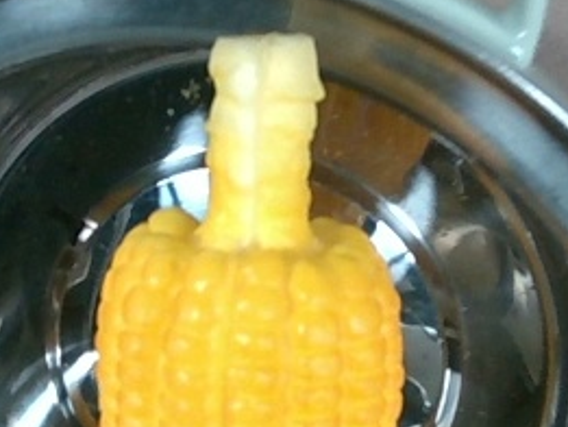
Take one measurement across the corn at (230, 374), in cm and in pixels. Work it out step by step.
True size ≈ 4.7 cm
Endpoints: (99, 374), (403, 374)
Size in pixels = 403 − 99 = 304 px
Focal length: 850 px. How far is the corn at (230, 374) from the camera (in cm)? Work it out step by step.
Depth = focal length × true size ÷ size in pixels = 850 × 4.7 ÷ 304 = 13.1 cm
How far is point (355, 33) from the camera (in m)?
0.15
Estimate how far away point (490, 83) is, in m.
0.15
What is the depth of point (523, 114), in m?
0.15
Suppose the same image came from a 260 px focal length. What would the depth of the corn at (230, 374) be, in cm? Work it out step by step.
Depth = focal length × true size ÷ size in pixels = 260 × 4.7 ÷ 304 = 4.0 cm
